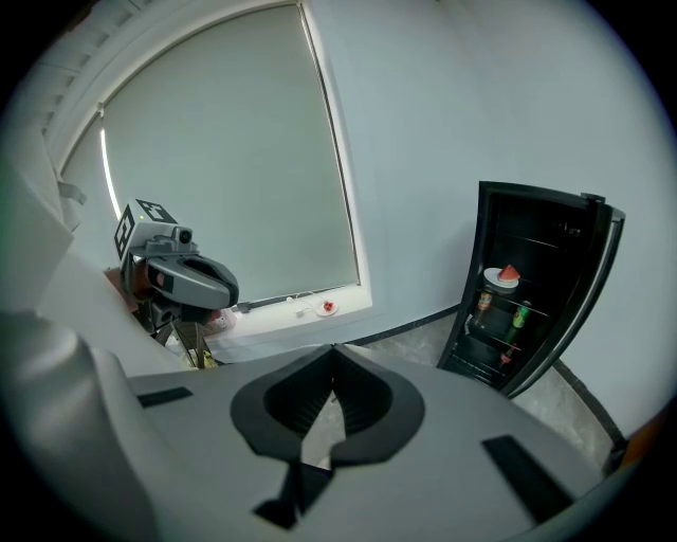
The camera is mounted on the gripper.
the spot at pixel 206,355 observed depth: 31 in.
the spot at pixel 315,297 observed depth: 45 in.
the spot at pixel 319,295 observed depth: 45 in.
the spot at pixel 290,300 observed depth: 47 in.
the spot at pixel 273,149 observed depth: 27 in.
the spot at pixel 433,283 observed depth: 40 in.
